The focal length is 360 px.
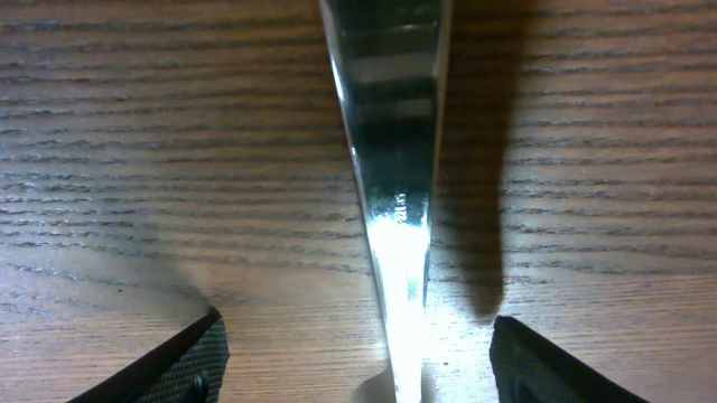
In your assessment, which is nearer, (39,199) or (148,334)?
(39,199)

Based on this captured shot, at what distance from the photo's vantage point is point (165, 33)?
0.057 metres

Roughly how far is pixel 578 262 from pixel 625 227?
1.3 centimetres

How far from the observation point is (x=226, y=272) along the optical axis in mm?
86

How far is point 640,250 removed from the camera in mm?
87

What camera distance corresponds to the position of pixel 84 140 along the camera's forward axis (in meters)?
0.066

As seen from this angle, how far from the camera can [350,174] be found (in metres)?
0.073

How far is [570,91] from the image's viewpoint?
65 millimetres

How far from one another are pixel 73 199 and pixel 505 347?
0.328 ft

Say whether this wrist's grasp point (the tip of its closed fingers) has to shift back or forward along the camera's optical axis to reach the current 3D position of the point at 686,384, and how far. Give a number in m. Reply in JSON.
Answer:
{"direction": "forward", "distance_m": 0.028}

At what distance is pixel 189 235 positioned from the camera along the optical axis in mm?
79

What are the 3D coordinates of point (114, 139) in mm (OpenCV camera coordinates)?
(-44, -11, 66)

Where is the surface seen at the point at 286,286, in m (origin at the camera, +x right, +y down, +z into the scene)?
(-0.017, 0.021, 0.089)

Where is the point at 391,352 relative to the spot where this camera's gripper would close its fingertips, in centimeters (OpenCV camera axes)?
(1.0, 0.8, 0.7)

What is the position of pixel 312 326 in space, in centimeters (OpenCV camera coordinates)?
(-1.2, 3.4, 9.8)

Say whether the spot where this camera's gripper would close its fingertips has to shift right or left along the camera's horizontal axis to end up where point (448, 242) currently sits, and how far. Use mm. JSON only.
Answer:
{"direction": "right", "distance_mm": 22}

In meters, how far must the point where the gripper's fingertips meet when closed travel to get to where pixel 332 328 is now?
0.007

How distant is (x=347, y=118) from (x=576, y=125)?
4.4 centimetres

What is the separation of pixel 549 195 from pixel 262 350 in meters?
0.085

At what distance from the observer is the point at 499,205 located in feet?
0.257

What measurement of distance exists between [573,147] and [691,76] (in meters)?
0.022

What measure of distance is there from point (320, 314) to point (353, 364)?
25mm

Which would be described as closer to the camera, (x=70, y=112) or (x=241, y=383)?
(x=70, y=112)

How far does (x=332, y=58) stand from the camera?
6.0 cm

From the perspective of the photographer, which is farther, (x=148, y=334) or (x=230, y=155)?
(x=148, y=334)
